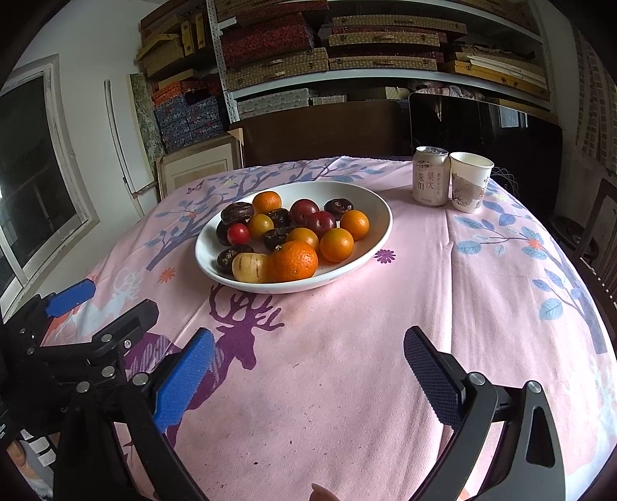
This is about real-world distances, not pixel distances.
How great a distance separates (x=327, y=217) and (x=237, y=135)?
3.585 feet

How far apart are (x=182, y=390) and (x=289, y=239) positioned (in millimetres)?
194

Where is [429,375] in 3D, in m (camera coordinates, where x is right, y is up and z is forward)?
(0.050, -0.047, 0.082)

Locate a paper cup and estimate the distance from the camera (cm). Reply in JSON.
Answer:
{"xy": [471, 181], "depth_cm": 27.4}

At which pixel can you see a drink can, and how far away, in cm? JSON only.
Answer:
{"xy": [430, 175], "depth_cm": 31.3}

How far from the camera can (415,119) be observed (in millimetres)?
841

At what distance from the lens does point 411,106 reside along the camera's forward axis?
0.811 meters

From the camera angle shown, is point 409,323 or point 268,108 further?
point 268,108

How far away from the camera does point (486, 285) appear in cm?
19.9

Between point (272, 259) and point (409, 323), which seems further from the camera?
point (272, 259)

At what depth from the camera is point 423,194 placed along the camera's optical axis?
0.339 metres

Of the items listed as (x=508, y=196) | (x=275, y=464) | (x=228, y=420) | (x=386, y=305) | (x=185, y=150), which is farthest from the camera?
(x=185, y=150)

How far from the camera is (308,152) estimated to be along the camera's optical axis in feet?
3.657

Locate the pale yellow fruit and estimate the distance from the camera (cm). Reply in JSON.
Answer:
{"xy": [251, 267], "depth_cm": 21.8}

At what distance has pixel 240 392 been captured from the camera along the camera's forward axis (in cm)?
16.5

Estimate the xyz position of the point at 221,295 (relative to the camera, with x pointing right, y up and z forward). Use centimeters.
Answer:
(-10.1, -3.7, 25.6)

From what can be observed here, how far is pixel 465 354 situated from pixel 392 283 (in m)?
0.106

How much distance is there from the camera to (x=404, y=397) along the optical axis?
141 millimetres

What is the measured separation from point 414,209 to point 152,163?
1.628m

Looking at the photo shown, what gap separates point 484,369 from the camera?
137 millimetres
